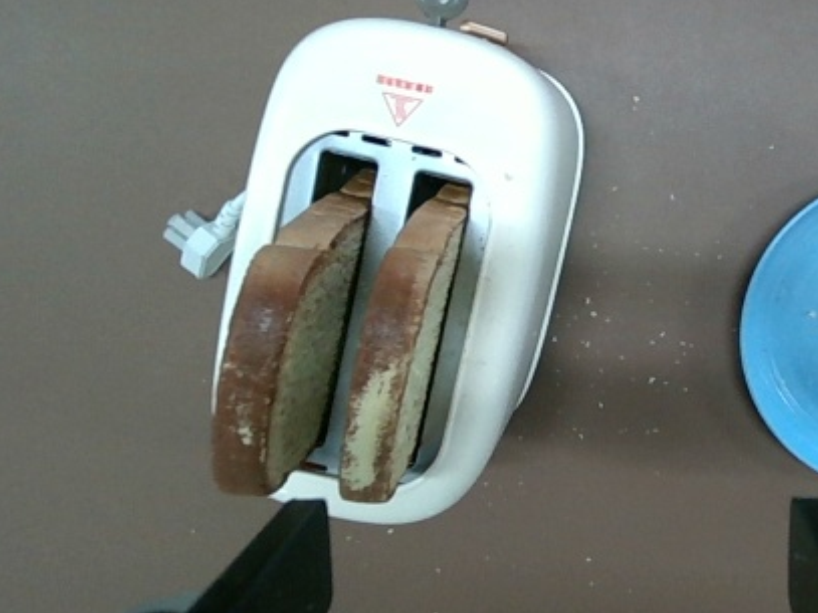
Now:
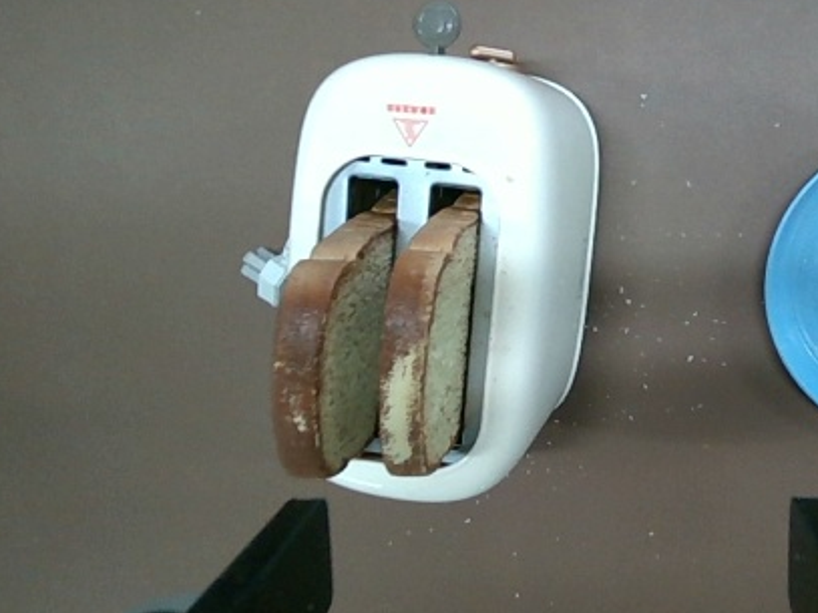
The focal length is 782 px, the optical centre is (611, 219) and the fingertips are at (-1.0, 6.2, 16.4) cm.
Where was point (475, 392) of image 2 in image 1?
[438, 407]
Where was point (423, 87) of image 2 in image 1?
[421, 61]
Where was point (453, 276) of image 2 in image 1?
[439, 280]
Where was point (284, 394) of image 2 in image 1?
[231, 401]
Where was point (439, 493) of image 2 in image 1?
[390, 516]
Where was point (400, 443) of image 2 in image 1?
[364, 467]
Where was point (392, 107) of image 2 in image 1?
[383, 79]
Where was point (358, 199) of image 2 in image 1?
[324, 176]
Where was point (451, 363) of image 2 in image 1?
[421, 375]
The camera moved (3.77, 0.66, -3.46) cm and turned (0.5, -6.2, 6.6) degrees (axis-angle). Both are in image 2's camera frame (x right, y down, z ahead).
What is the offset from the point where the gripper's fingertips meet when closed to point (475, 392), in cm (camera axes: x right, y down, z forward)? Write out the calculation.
In image 1: (438, 407)
Lens distortion: small
Without the rotation = (438, 407) rotated by (-0.5, 6.2, -6.6) degrees = (547, 425)
Disparity in x = 547 - 475 = 72 px
Pixels from centre = 547 - 611 = -64 px
Depth = (focal length * move right - pixels from centre * move ahead) / disparity = (782 * 3.77 - (-64) * (-3.46)) / 72 = (2948.14 - 221.44) / 72 = 2726.7 / 72 = 37.9 cm
Right of the camera = (x - centre x) * depth / focal length = (475 - 611) * 37.9 / 782 = -6.6 cm
Down from the camera = (y - centre y) * depth / focal length = (392 - 219) * 37.9 / 782 = 8.4 cm
Offset = (right, down, depth) - fingertips = (-6.6, 8.4, 37.9) - (-1.0, 6.2, 16.4) = (-5.6, 2.2, 21.5) cm
Between the fingers? no
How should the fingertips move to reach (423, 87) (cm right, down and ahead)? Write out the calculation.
In image 1: (421, 61)
Lens distortion: small
Without the rotation = (421, 61) rotated by (-0.5, 6.2, -6.6) degrees = (493, 89)
Disparity in x = 493 - 423 = 70 px
Pixels from centre = 493 - 611 = -118 px
Depth = (focal length * move right - pixels from centre * move ahead) / disparity = (782 * 3.77 - (-118) * (-3.46)) / 70 = (2948.14 - 408.28) / 70 = 2539.86 / 70 = 36.3 cm
Right of the camera = (x - centre x) * depth / focal length = (423 - 611) * 36.3 / 782 = -8.7 cm
Down from the camera = (y - centre y) * depth / focal length = (87 - 219) * 36.3 / 782 = -6.1 cm
Offset = (right, down, depth) - fingertips = (-8.7, -6.1, 36.3) - (-1.0, 6.2, 16.4) = (-7.7, -12.3, 19.9) cm
Between the fingers? no
